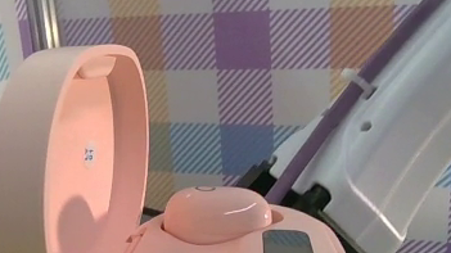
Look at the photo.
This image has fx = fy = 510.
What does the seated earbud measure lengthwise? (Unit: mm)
19 millimeters
